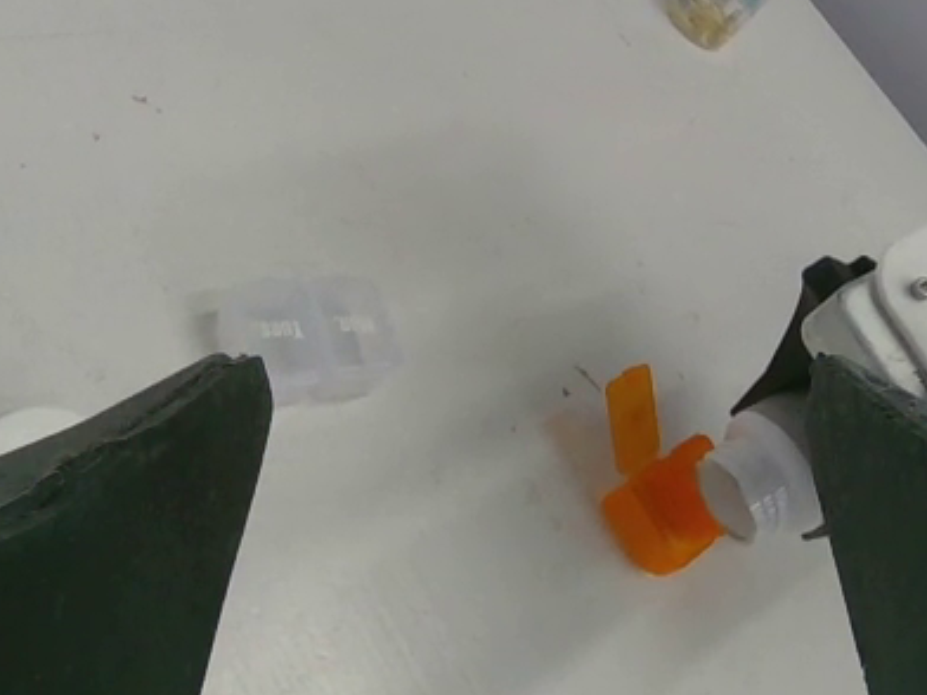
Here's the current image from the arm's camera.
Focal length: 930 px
Is the gap between the fingertips and the white cap at (757, 490) smaller than 20 inches?
Yes
